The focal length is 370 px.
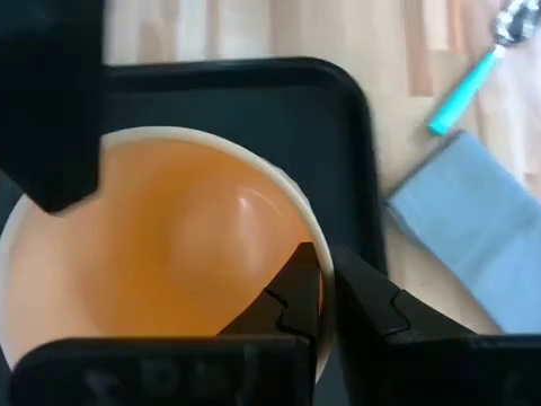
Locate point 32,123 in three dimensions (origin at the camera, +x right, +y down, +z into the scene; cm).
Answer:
(-3.9, -1.3, 6.2)

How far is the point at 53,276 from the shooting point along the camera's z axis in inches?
4.26

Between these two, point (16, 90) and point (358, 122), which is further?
point (358, 122)

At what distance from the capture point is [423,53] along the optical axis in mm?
382

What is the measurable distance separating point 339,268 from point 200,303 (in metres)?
0.077

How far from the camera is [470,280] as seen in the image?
0.324 meters

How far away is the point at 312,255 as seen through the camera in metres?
0.096

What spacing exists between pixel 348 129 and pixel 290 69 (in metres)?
0.084

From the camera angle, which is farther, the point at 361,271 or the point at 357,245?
the point at 357,245

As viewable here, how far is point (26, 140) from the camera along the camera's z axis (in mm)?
63

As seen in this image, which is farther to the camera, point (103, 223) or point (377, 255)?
point (377, 255)

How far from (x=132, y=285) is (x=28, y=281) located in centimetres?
3.7

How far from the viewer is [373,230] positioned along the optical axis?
0.332 metres

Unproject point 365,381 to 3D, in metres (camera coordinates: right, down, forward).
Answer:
(0.018, 0.033, 0.068)

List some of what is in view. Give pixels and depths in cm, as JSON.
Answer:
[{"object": "teal-handled spoon", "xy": [484, 61], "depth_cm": 37.1}, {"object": "blue-grey napkin", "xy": [512, 241], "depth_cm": 33.3}]

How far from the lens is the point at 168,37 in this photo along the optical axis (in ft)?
1.287

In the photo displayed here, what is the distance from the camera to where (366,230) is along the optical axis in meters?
0.340

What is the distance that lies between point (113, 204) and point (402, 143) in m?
0.312
